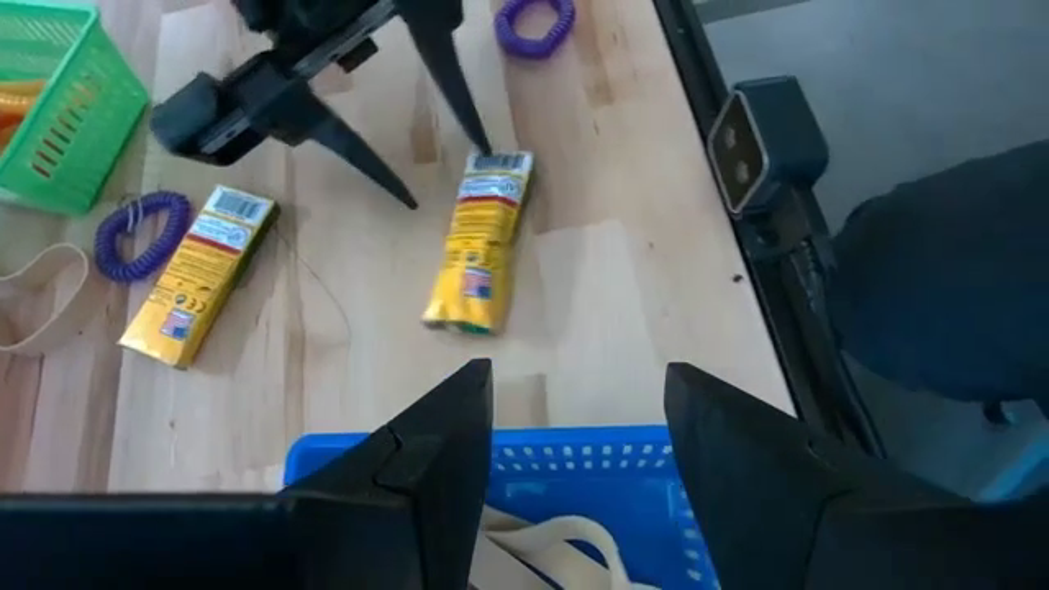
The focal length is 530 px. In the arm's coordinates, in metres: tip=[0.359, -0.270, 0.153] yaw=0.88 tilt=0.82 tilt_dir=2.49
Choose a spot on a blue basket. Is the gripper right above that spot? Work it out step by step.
Blue basket: at (541, 467)
Going straight down, the gripper lands at: (566, 480)
Error right in the image ≈ -0.010 m
Error up in the image ≈ 0.005 m
Image right, in the arm's axes = (cos(yaw), sin(yaw)) = (cos(0.88), sin(0.88)) = (0.637, 0.771)
Image up, in the arm's axes = (-sin(yaw), cos(yaw)) = (-0.771, 0.637)
Move = error right × image right + error up × image up = -0.010 × (0.637, 0.771) + 0.005 × (-0.771, 0.637) = (-0.010, -0.005) m
New position = tip + move = (0.359, -0.270) + (-0.010, -0.005) = (0.349, -0.275) m
Distance to move = √((-0.010)² + (-0.005)²) = 0.011 m
Lined up (within 0.02 m)? 0.011 < 0.02, so yes
